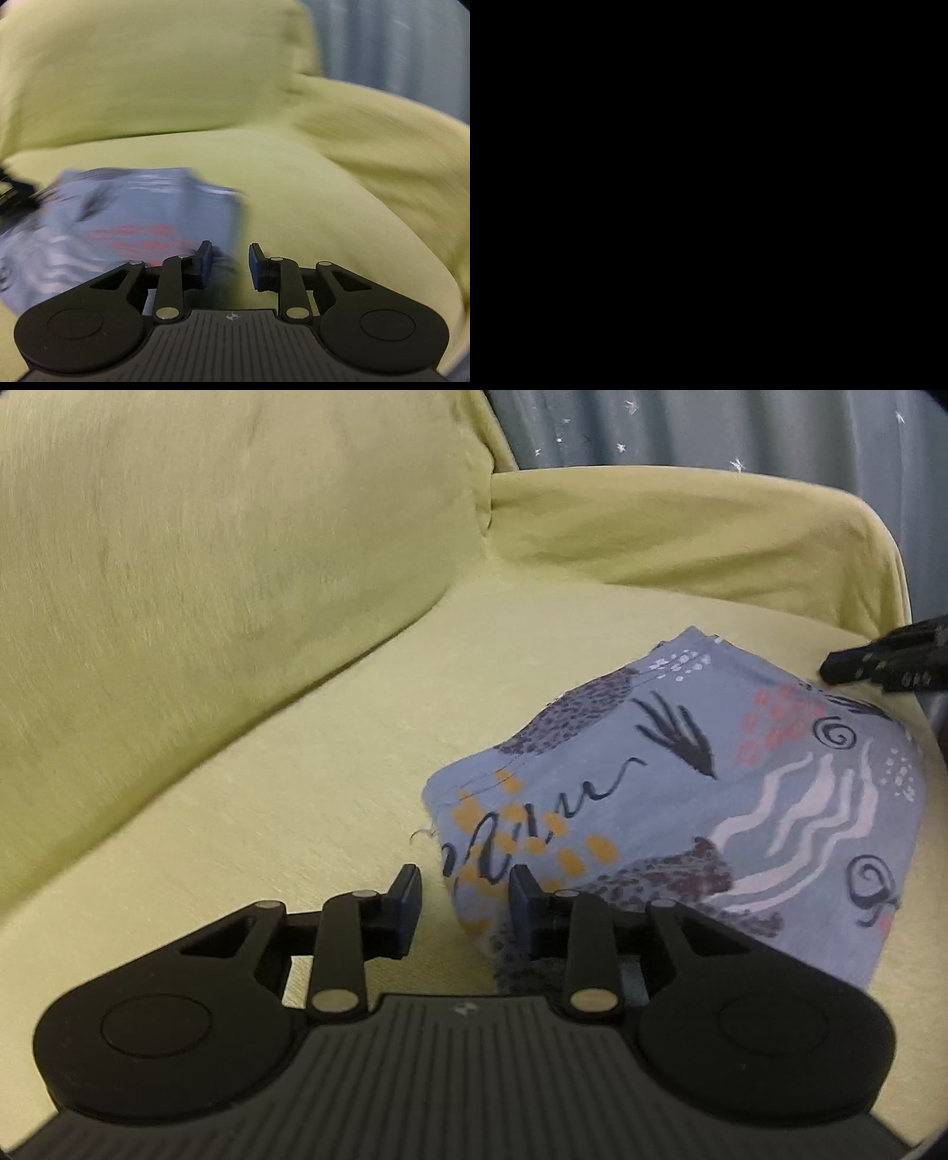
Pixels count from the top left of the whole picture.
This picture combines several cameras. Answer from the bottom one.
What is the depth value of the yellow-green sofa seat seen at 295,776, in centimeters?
29.3

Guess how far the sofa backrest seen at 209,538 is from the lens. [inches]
9.9

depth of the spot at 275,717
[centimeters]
36.3

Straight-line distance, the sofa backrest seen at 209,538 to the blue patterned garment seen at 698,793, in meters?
0.363

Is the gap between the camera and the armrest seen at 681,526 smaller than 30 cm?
No.

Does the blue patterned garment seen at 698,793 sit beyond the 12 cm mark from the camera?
Yes.

